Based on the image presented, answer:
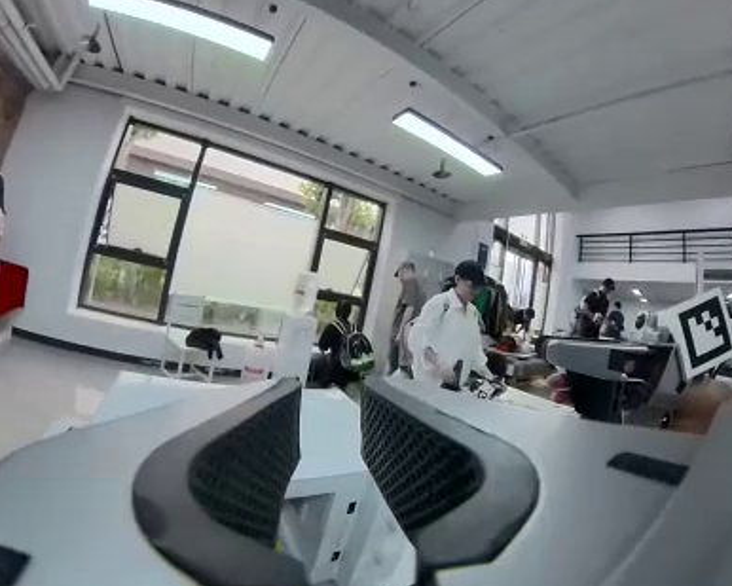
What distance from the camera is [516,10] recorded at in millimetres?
1044

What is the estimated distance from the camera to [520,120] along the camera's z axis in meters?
2.06

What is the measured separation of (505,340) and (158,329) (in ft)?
15.62

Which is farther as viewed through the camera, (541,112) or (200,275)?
(200,275)

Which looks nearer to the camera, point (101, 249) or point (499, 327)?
point (101, 249)

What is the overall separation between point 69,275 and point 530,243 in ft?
23.45

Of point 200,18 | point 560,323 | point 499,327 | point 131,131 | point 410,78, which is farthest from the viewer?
point 560,323

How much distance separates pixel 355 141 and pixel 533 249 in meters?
4.43

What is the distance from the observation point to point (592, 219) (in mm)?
5838

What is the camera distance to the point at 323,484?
34.1cm

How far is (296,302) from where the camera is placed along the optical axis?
3.01m

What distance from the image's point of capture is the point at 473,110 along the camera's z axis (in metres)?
1.81

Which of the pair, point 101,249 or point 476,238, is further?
point 476,238

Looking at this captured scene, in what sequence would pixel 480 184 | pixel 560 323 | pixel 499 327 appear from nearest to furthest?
pixel 480 184
pixel 499 327
pixel 560 323

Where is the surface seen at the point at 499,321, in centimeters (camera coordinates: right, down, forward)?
(216.9, 50.5, 458.8)

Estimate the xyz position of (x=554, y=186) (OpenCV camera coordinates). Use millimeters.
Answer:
(2327, -1189, 3046)

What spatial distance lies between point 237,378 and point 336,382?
1068 millimetres

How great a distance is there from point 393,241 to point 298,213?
4.461 ft

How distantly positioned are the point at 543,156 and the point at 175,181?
12.658 feet

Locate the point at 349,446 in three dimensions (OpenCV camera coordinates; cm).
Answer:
(-2.1, 23.6, 42.7)

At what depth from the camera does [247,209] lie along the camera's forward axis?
309.6 cm

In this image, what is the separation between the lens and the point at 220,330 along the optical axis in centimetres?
316.6

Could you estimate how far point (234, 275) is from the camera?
3.14 m
